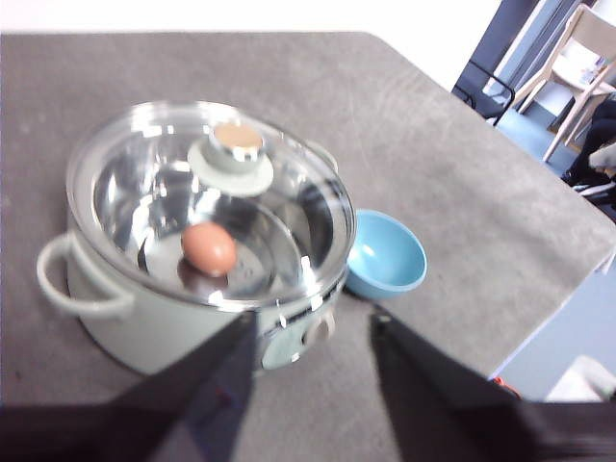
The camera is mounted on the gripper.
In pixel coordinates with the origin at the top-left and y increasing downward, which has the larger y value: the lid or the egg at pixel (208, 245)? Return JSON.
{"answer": "the egg"}
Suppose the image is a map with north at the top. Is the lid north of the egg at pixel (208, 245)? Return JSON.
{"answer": "yes"}
